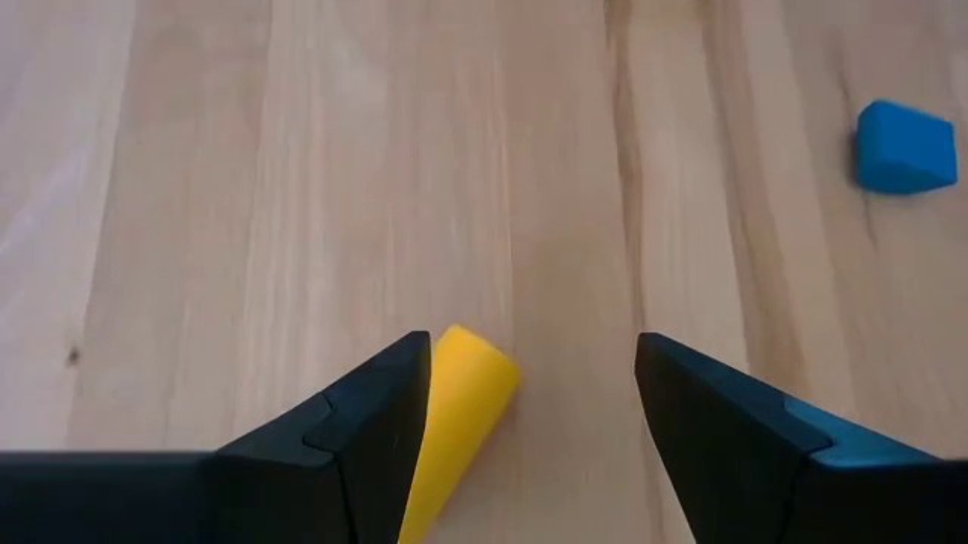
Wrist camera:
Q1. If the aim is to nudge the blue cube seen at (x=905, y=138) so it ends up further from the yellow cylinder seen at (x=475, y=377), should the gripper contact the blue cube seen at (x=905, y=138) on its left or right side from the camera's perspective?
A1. left

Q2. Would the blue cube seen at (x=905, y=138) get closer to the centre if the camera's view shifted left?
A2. no

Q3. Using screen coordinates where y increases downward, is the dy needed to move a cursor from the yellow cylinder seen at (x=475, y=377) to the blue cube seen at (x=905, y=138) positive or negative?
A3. negative

